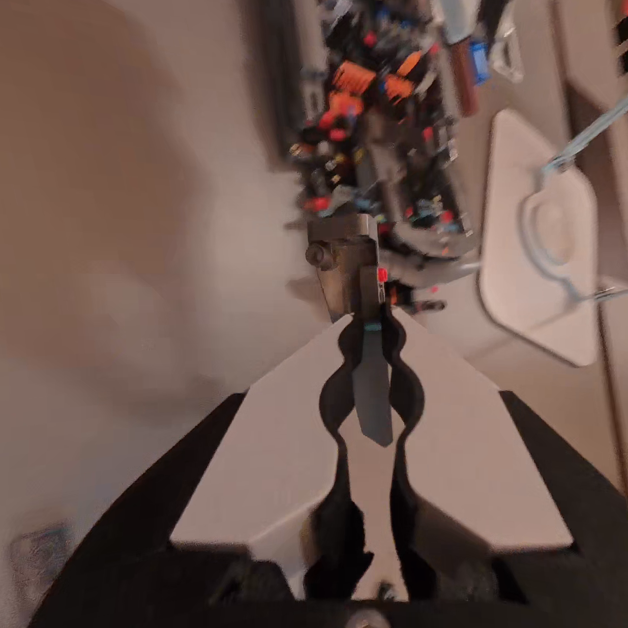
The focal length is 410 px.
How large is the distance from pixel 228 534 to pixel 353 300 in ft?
0.322

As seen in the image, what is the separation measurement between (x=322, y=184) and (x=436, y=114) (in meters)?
0.108

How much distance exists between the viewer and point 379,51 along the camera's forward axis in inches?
10.49

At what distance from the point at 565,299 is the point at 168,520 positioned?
1.322 feet

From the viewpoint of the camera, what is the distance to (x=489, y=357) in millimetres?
302

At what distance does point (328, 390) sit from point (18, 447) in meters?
0.140

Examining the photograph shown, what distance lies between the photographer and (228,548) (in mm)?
62

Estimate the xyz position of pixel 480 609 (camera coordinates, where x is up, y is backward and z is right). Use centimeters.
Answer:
(-3.7, -4.6, 2.1)

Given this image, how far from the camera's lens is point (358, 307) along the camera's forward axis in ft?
0.488

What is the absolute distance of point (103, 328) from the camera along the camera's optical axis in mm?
194

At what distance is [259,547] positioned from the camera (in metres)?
0.062

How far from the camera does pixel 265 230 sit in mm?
244

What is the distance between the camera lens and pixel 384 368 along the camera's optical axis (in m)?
0.144

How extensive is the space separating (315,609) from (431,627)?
1.5 centimetres

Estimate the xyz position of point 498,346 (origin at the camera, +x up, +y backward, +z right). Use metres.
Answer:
(-0.027, -0.311, 0.150)

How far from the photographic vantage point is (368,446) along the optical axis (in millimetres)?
234

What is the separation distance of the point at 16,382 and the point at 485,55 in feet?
0.648

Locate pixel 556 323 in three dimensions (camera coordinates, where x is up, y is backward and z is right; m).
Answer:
(-0.010, -0.350, 0.226)
